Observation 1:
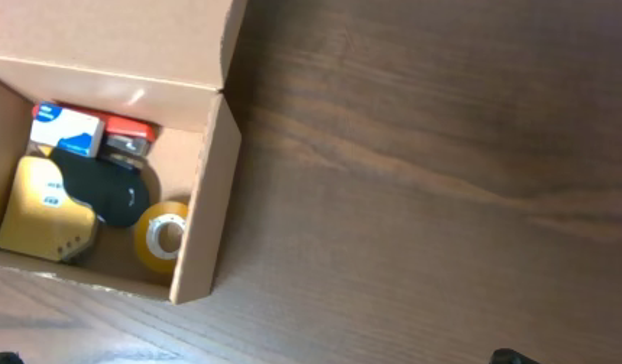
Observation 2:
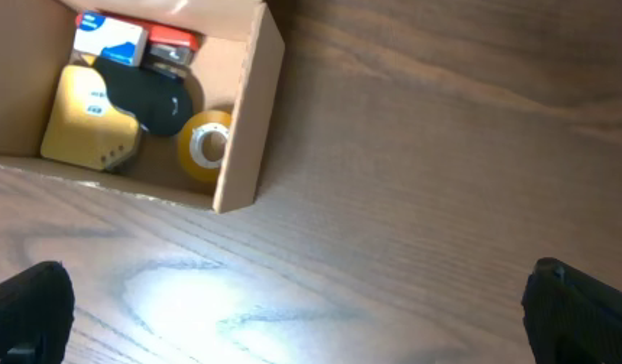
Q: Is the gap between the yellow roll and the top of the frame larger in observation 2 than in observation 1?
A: no
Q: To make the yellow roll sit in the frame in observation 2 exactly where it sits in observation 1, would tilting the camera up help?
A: yes
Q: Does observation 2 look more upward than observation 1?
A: no
